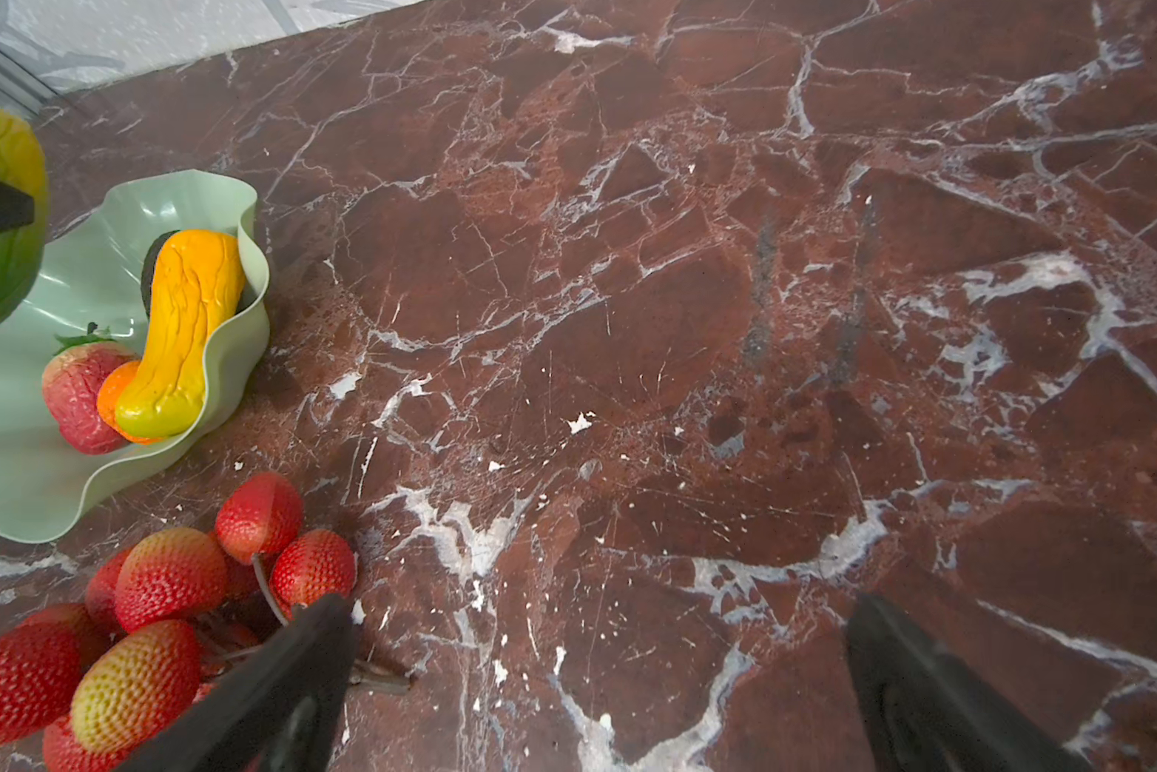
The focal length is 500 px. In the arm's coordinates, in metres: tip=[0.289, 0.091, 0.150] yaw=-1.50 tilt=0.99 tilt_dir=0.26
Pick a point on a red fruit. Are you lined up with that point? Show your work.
Red fruit: pixel (171, 582)
Going straight down, the gripper lands at: (679, 617)
Offset right in the picture ≈ -0.201 m
Offset up in the picture ≈ 0.014 m
Picture right, in the arm's axes = (cos(yaw), sin(yaw)) = (cos(-1.50), sin(-1.50)) = (0.071, -0.997)
Picture up, in the arm's axes = (-sin(yaw), cos(yaw)) = (0.997, 0.071)
Move = offset right × picture right + offset up × picture up = -0.201 × (0.071, -0.997) + 0.014 × (0.997, 0.071) = (0.000, 0.201) m
Goal = tip + move = (0.289, 0.091) + (0.000, 0.201) = (0.289, 0.292) m
Length of the move = √(0.000² + 0.201²) = 0.201 m
Lined up (within 0.02 m)? 0.201 ≥ 0.02, so no
